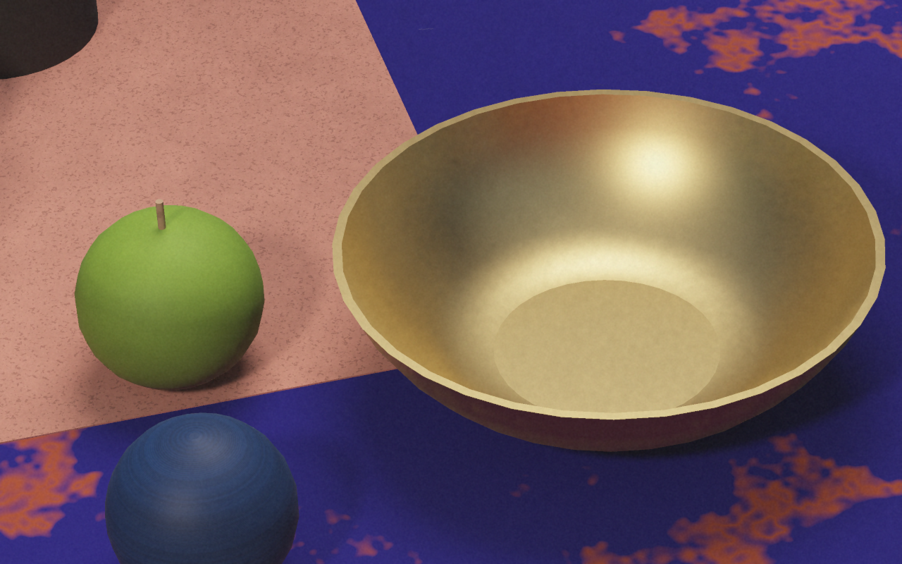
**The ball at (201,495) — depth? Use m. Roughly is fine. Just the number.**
0.80

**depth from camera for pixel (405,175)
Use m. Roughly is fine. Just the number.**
0.94

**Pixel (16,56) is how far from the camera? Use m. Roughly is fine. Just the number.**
1.06

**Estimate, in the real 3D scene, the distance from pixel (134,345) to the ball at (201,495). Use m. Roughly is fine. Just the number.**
0.10

